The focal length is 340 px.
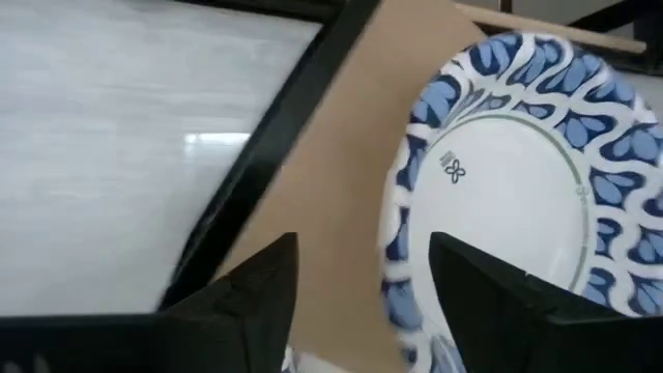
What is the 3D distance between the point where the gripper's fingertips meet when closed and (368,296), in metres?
0.072

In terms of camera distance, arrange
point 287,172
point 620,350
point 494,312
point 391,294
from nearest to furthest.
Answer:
point 620,350, point 494,312, point 391,294, point 287,172

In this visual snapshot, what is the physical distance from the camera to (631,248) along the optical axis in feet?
0.586

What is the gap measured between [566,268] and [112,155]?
0.322m

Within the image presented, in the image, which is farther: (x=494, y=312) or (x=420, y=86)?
(x=420, y=86)

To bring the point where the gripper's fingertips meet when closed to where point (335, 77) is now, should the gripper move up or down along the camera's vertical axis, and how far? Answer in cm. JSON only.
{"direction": "up", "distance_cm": 7.3}

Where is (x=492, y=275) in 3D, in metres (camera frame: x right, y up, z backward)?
(0.035, -0.019, -0.074)

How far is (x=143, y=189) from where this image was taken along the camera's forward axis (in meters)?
0.269

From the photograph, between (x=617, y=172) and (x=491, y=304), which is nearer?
(x=491, y=304)

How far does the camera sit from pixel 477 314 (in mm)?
78

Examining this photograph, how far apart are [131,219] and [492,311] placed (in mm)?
276

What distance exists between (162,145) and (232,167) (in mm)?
58

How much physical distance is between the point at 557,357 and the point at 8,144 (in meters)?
0.333

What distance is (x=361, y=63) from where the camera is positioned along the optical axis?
0.165m

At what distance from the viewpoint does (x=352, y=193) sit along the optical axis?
0.545ft

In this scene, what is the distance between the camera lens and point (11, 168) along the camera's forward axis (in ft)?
0.786

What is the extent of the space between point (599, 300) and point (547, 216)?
55 millimetres

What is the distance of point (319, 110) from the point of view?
0.518 ft

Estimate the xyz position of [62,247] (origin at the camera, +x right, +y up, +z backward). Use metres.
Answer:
(-0.205, -0.043, -0.251)

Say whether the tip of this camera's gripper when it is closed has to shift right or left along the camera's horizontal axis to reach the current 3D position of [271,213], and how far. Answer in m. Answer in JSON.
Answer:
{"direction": "left", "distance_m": 0.038}

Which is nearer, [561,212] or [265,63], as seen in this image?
[561,212]

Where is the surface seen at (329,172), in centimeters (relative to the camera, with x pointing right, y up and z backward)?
(-0.2, 0.8, -16.1)

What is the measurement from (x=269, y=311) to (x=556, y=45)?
0.559ft

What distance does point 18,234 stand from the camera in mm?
241

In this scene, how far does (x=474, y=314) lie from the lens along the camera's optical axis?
7.9cm

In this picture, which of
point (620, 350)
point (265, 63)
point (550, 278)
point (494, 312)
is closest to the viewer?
point (620, 350)

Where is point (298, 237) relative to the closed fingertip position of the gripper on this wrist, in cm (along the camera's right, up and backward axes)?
(-2.7, -0.3, -4.8)
